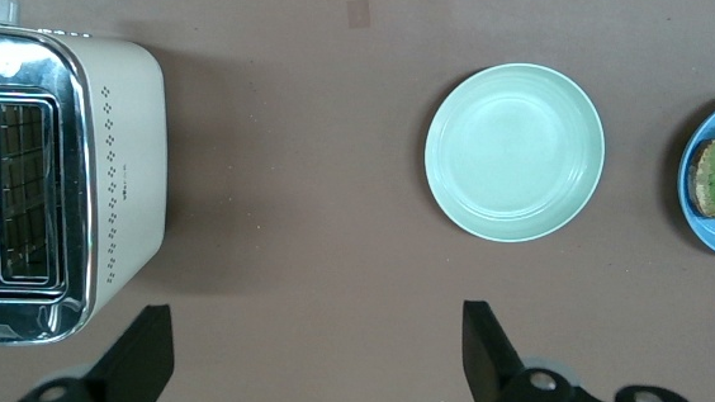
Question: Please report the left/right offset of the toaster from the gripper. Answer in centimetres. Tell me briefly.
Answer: 21 cm left or so.

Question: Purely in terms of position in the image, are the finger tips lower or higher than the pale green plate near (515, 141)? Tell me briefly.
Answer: The finger tips are lower in the image.

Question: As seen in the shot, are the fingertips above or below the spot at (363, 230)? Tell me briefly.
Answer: In the shot, the fingertips are below the spot at (363, 230).

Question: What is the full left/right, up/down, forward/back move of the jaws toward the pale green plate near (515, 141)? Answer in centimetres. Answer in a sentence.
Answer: The fingertips need to go 19 cm right, 1 cm up and 39 cm forward.

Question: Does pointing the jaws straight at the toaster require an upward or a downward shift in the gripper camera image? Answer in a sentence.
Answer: Shift up.

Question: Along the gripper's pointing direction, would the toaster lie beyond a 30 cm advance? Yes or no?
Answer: No

